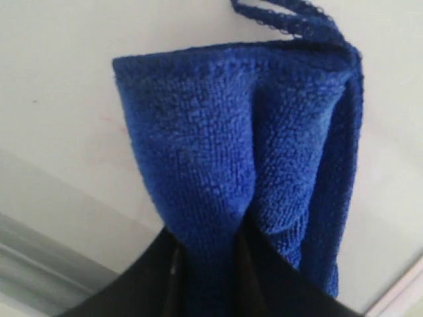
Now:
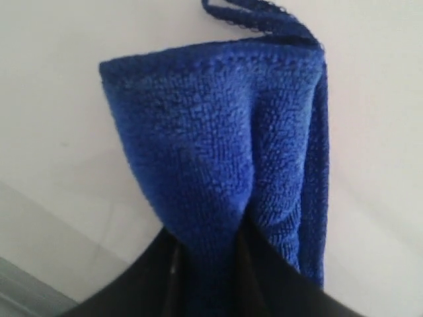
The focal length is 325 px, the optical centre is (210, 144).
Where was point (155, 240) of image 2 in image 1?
on the gripper
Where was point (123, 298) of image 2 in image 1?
on the gripper
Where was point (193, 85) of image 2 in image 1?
moved
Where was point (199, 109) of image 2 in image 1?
moved
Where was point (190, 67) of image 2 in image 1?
moved
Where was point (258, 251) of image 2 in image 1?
on the gripper
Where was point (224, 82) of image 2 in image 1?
moved
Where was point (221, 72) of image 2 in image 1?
moved
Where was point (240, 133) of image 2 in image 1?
moved
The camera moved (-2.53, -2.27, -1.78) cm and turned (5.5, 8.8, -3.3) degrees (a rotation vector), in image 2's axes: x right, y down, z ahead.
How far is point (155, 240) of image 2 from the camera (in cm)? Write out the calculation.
Same point in image 1: it moves with the camera, so can't triangulate
Depth by eye ≈ 9.1 cm
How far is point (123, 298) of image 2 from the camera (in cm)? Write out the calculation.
Same point in image 1: it moves with the camera, so can't triangulate
Depth by eye ≈ 6.5 cm
